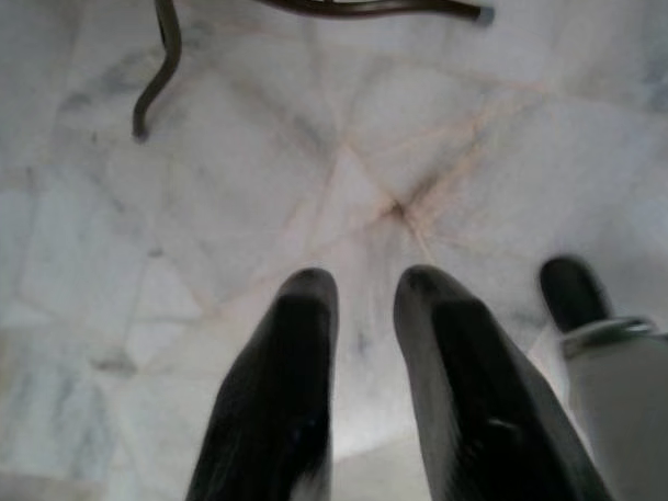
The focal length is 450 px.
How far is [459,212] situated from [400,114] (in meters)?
0.176

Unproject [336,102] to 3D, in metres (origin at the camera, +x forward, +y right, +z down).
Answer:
(0.731, 0.004, -0.240)

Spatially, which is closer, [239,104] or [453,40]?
[453,40]

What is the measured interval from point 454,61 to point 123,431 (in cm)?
89.7

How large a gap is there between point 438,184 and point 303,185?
220 millimetres

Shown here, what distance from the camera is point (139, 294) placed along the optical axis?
0.867 meters

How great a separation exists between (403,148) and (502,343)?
2.140 feet

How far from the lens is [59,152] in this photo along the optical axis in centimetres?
93.0

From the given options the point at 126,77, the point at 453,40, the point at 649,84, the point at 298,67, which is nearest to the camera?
the point at 649,84

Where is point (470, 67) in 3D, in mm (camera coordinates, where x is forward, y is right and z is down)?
(661, 200, -270)

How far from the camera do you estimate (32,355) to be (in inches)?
37.69

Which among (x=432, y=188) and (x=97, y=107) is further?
(x=97, y=107)

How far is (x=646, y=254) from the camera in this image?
591 millimetres

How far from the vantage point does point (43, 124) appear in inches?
37.17

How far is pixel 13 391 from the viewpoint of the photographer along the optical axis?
0.975m

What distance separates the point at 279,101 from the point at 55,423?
2.637 feet

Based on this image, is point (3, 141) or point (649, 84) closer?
point (649, 84)

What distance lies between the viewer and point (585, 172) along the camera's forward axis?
2.009 ft

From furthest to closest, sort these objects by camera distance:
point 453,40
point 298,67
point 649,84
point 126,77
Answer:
point 126,77
point 298,67
point 453,40
point 649,84

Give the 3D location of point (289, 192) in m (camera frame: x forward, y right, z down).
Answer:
(0.757, -0.075, -0.097)

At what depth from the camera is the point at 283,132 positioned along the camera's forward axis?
2.511 ft

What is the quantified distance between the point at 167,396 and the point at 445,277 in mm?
874

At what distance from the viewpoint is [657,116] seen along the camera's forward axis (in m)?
0.586
